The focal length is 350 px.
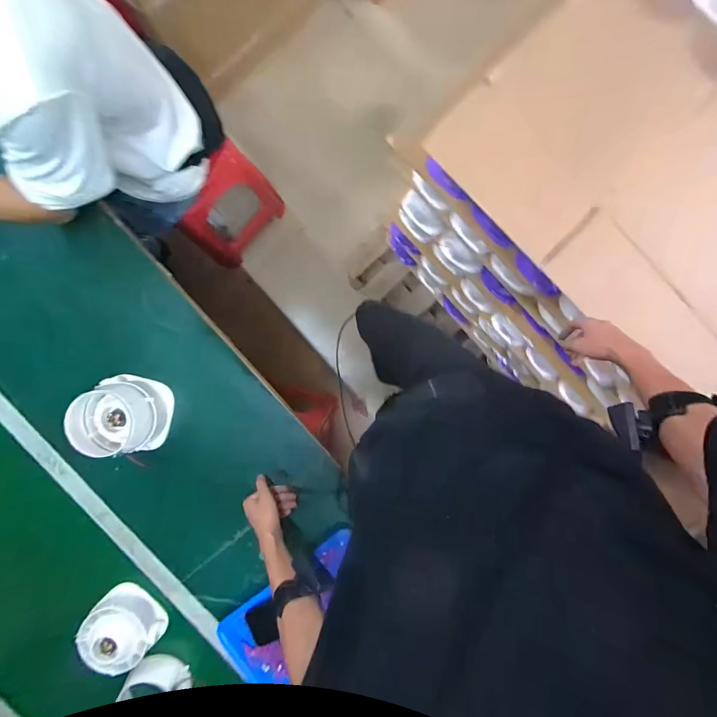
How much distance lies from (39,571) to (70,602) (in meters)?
0.110

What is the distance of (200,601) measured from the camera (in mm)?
688

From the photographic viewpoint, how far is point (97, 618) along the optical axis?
66.3cm

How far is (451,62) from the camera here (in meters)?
0.964

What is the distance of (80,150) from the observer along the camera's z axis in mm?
529

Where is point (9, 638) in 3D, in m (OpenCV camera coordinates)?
(-0.804, 0.646, 0.811)

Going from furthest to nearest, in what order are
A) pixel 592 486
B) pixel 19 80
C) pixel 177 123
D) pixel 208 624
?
pixel 177 123, pixel 208 624, pixel 19 80, pixel 592 486

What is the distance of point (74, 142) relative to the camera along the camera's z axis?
513 millimetres

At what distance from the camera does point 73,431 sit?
23.74 inches

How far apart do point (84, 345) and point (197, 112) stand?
58.8 cm

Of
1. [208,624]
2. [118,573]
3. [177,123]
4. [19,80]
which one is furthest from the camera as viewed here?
[118,573]

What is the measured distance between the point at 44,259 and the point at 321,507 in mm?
751

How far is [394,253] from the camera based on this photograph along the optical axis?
124.3cm

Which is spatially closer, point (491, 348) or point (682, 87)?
point (682, 87)

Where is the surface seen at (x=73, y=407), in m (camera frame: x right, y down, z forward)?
(-0.485, 0.084, 0.599)

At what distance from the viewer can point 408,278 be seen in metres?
1.356

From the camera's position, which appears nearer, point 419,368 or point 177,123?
point 419,368

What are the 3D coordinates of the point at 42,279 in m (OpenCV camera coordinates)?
(-0.635, -0.159, 0.707)

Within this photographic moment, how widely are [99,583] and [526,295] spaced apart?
4.350ft

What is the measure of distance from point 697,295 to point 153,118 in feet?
3.875

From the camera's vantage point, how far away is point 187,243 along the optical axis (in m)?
1.419

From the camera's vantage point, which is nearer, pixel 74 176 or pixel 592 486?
pixel 592 486

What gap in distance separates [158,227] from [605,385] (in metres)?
1.276
